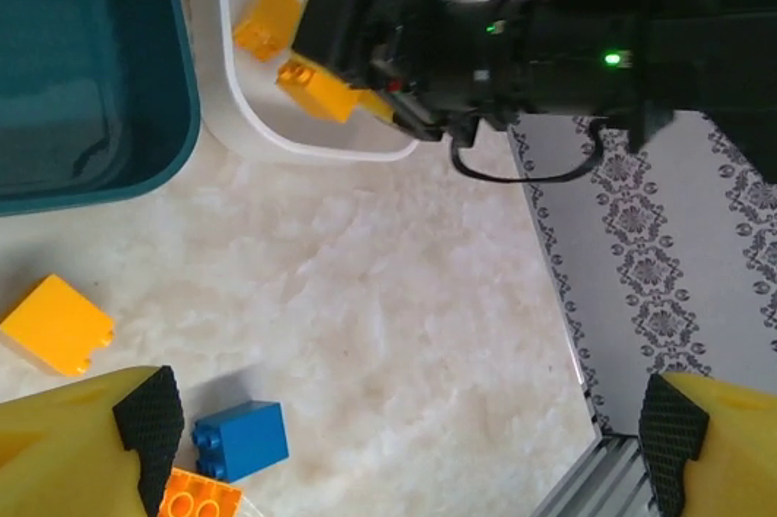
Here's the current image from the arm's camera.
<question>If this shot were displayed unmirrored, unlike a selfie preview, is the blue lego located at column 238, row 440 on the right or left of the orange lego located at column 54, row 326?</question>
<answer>right</answer>
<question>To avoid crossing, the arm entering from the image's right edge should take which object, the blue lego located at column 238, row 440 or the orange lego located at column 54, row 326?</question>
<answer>the blue lego</answer>
